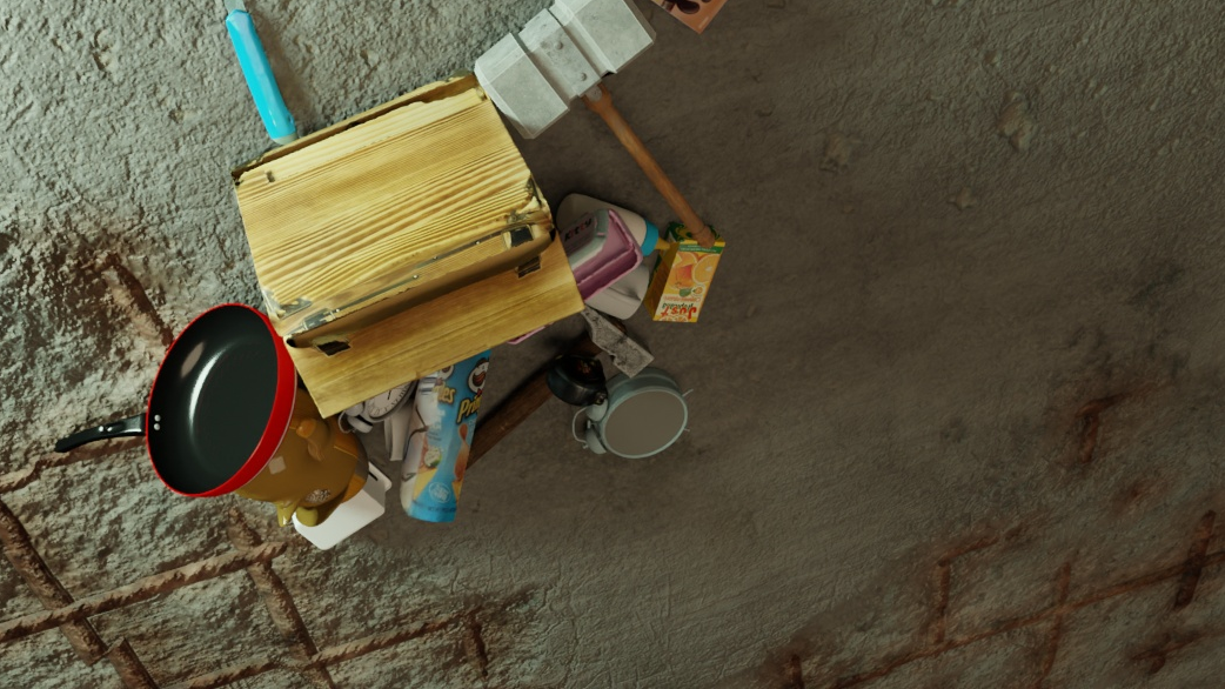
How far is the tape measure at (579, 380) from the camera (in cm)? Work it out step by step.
Edges: (545, 380), (606, 380)
Physical size across the view ≈ 7.2 cm
Size in pixels = 606 - 545 = 61 px
Focal length ≈ 1080 px
Depth = focal length × physical size / size in pixels = 1080 × 7.2 / 61 = 127.5 cm
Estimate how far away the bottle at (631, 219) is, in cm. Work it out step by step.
Edges: (558, 207), (659, 237)
Physical size across the view ≈ 12.2 cm
Size in pixels = √((659 - 558)² + (237 - 207)²) = 105 px
Depth = focal length × physical size / size in pixels = 1080 × 12.2 / 105 = 125.5 cm
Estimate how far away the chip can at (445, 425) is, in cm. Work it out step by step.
Edges: (457, 363), (423, 521)
Physical size across the view ≈ 18.9 cm
Size in pixels = √((457 - 423)² + (521 - 363)²) = 162 px
Depth = focal length × physical size / size in pixels = 1080 × 18.9 / 162 = 126.0 cm
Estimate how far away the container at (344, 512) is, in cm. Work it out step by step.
Edges: (303, 537), (390, 480)
Physical size across the view ≈ 13.4 cm
Size in pixels = √((390 - 303)² + (537 - 480)²) = 104 px
Depth = focal length × physical size / size in pixels = 1080 × 13.4 / 104 = 139.2 cm
